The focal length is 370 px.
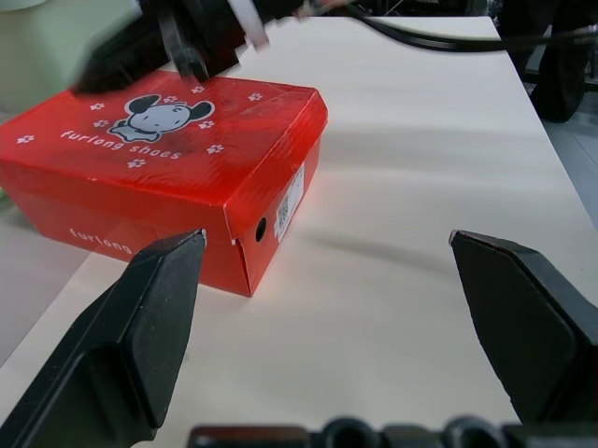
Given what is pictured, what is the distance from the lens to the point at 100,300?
6.7cm

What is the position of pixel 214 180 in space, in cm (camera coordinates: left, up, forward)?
(4.7, 2.6, 20.7)

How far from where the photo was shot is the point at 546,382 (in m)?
0.07

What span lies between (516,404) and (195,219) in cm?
16.9

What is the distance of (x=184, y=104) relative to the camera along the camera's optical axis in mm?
282

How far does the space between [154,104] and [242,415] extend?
23.0 centimetres

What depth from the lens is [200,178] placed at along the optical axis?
20.8 cm

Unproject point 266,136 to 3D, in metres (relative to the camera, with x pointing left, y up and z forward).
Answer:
(0.020, 0.058, 0.239)

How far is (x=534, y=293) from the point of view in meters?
0.07

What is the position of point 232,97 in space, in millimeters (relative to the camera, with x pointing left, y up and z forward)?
(51, 100, 285)

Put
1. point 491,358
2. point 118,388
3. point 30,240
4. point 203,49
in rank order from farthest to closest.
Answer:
point 30,240 > point 203,49 > point 491,358 > point 118,388

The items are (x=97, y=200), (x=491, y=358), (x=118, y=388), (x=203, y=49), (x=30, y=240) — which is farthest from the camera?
(x=30, y=240)

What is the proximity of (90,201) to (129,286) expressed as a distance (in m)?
0.19

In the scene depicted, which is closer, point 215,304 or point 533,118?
point 215,304

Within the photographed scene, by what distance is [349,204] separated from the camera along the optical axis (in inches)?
11.88

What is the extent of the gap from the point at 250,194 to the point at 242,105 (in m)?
0.10

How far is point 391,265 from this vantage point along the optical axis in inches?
10.00

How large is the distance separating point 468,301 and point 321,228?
0.635 feet

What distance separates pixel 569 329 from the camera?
6.2 centimetres

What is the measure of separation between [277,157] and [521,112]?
0.29 meters

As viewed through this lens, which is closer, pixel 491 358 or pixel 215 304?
pixel 491 358

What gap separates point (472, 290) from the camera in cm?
9.4
